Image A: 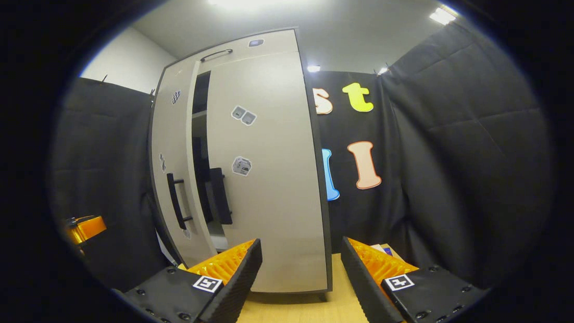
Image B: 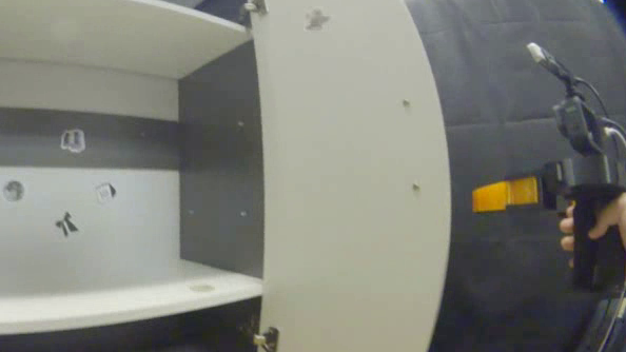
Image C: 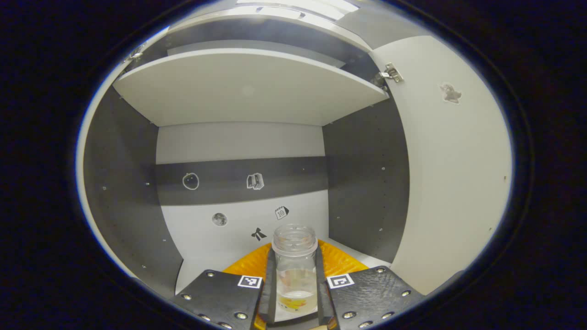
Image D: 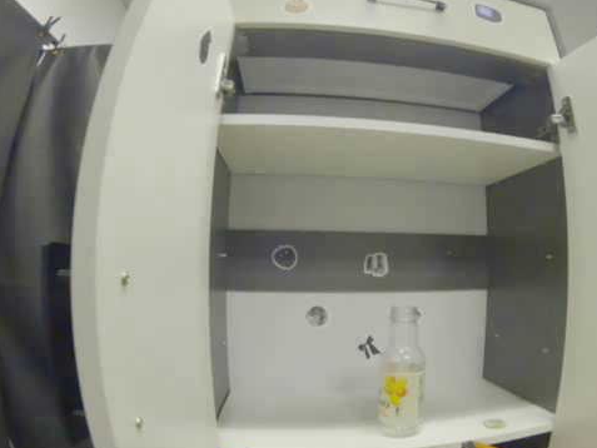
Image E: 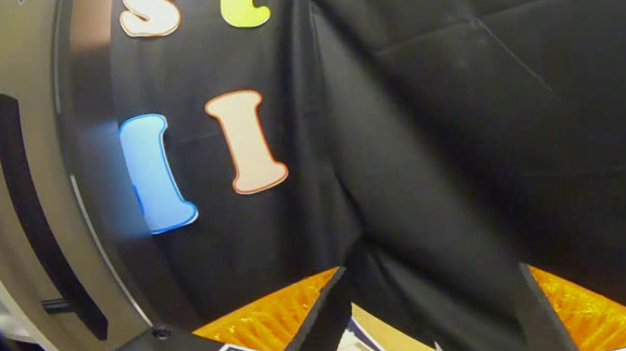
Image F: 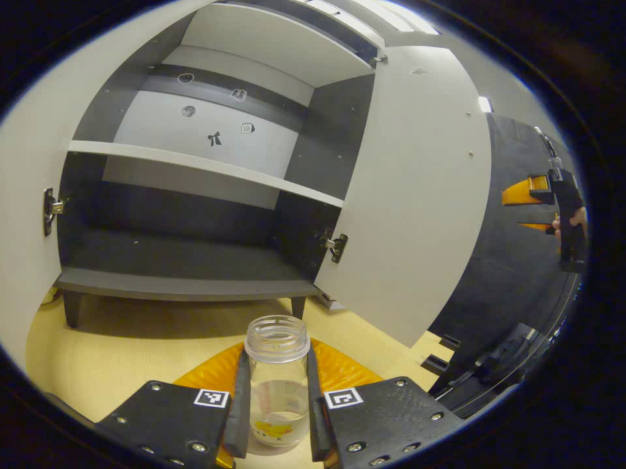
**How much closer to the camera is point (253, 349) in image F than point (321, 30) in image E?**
90.5 cm

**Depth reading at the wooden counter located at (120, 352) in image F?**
approximately 15.5 cm

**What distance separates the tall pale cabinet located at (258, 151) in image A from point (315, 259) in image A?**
approximately 34.1 cm

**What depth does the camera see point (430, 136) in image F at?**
approximately 28.6 cm

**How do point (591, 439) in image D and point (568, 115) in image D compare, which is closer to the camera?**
point (591, 439) in image D

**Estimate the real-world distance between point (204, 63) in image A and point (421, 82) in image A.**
approximately 101.7 cm

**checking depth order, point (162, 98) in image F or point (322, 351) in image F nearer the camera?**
point (322, 351) in image F

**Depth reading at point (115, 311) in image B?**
approximately 28.5 cm

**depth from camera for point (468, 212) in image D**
approximately 75.8 cm

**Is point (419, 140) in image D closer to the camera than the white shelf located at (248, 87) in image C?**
no

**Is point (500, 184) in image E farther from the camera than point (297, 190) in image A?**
yes

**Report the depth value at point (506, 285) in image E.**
approximately 64.7 cm

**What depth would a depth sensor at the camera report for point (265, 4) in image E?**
approximately 104.2 cm

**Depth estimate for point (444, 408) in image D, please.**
approximately 56.0 cm

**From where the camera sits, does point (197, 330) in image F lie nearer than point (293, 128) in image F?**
yes

